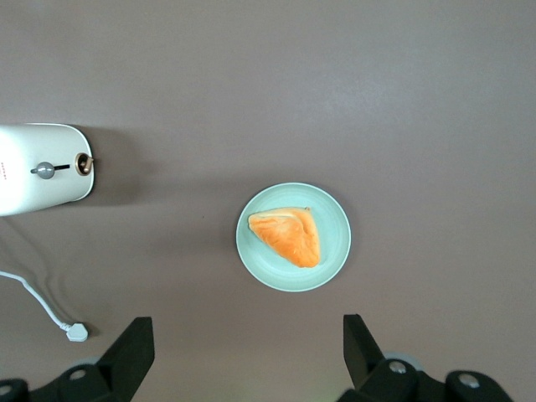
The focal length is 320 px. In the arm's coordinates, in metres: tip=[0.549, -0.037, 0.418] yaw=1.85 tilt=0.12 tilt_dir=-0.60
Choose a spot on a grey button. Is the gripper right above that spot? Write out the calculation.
Grey button: at (43, 169)
Spot straight below the gripper: (288, 184)
Offset right in the picture ≈ -0.332 m
Offset up in the picture ≈ 0.045 m
Picture right, in the arm's axes = (cos(yaw), sin(yaw)) = (cos(1.85), sin(1.85)) = (-0.276, 0.961)
Picture up, in the arm's axes = (-sin(yaw), cos(yaw)) = (-0.961, -0.276)
Move = offset right · picture right + offset up · picture up = -0.332 · (-0.276, 0.961) + 0.045 · (-0.961, -0.276) = (0.048, -0.331) m
New position = tip + move = (0.549, -0.037) + (0.048, -0.331) = (0.597, -0.368) m
Distance to move = √(0.048² + (-0.331)²) = 0.334 m
Lined up (within 0.02 m)? 0.334 ≥ 0.02, so no
